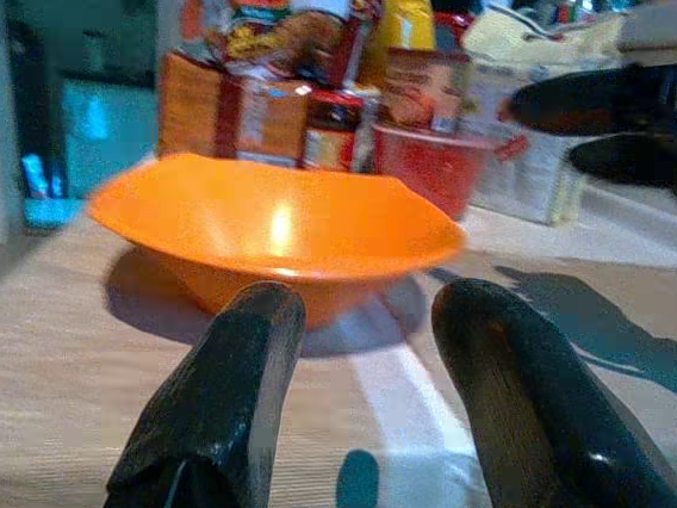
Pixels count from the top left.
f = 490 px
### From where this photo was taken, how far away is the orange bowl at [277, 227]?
Its depth is about 29.9 centimeters.

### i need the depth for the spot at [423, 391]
The depth is 18.9 centimeters.

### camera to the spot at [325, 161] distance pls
47.5 centimeters from the camera.

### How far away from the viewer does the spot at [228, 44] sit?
46.2 centimeters, roughly.

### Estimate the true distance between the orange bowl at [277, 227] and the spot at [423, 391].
It's about 14.8 centimeters.

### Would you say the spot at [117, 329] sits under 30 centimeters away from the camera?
yes

